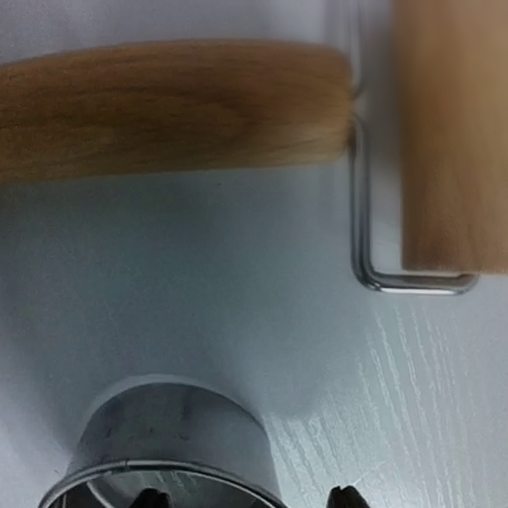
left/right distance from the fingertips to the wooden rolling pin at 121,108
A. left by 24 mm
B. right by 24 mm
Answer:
A
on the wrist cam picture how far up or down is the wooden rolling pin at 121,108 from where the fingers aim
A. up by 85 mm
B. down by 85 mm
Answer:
A
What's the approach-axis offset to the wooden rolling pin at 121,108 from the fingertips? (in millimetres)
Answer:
10 mm.
